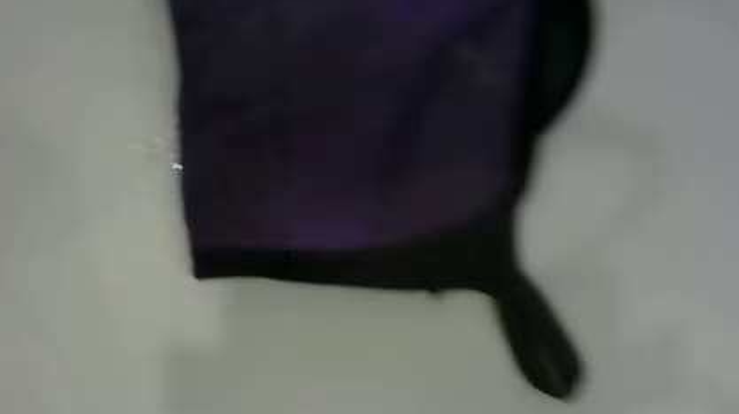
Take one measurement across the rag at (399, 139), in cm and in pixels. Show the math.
True size ~ 11.1 cm
Edge pixels: (181, 139), (539, 139)
Apparent size = 539 - 181 = 358 px
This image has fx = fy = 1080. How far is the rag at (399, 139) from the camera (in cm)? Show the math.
Depth = focal length * true size / apparent size = 1080 * 11.1 / 358 = 33.5 cm
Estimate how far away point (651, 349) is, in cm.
35.0
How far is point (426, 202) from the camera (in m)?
0.329
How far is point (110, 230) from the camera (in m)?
0.331
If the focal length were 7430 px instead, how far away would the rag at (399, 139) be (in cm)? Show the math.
Depth = focal length * true size / apparent size = 7430 * 11.1 / 358 = 230.4 cm
